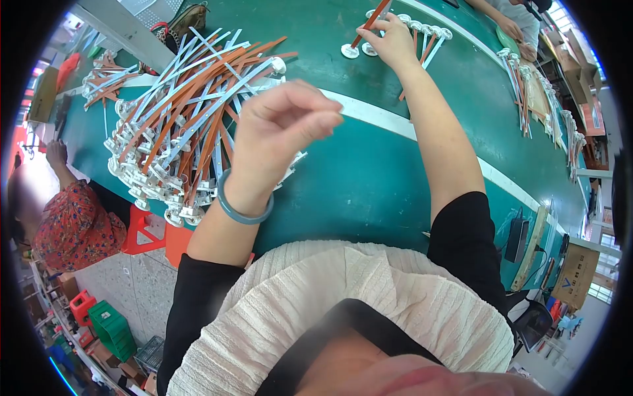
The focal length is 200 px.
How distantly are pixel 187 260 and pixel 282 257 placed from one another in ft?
0.501

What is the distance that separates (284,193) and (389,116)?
0.253 metres

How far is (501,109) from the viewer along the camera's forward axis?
38.0 cm

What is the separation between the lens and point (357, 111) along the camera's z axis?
0.355 m

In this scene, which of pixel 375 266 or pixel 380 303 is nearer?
pixel 380 303

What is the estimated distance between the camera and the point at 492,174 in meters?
0.374

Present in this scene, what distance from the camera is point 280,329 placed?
0.514ft

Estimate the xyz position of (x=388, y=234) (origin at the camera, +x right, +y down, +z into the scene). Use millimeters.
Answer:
(140, 73, 379)

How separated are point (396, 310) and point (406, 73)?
1.022 feet

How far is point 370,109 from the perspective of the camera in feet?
1.166

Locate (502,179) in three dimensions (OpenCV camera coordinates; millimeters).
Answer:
(501, -51, 376)

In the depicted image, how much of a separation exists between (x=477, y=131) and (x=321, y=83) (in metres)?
0.400

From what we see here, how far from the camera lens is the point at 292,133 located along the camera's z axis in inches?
6.05

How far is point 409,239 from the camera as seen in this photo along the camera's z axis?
0.381 meters

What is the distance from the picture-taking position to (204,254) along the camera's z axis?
259 millimetres

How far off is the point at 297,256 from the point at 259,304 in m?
0.093

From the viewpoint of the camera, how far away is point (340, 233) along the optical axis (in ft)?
1.233

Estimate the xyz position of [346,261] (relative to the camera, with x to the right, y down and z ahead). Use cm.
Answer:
(3.9, 8.4, 25.9)

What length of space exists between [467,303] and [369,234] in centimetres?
25.2
